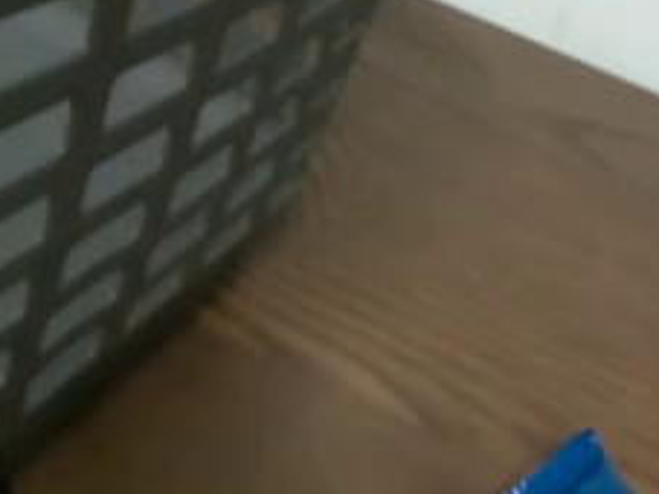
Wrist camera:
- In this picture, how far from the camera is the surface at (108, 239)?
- 29.3 centimeters
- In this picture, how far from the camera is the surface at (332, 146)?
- 44.6 centimeters
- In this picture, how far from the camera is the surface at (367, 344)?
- 35.3 centimeters
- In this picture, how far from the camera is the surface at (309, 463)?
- 30.8 centimeters
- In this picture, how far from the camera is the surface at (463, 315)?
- 37.8 centimeters
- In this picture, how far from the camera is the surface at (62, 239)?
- 20.1 centimeters
